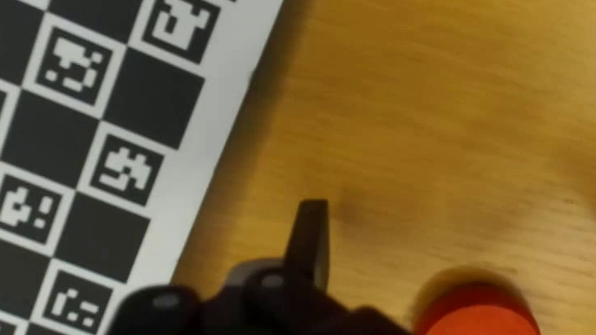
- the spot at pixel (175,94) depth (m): 0.153
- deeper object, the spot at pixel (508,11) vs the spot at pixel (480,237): spot at pixel (480,237)
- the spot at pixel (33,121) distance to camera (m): 0.159
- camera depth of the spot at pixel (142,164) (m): 0.160
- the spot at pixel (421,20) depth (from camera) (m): 0.149
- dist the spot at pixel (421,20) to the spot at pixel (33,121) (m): 0.101
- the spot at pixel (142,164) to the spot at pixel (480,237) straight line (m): 0.095
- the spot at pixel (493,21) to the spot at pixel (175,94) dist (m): 0.082
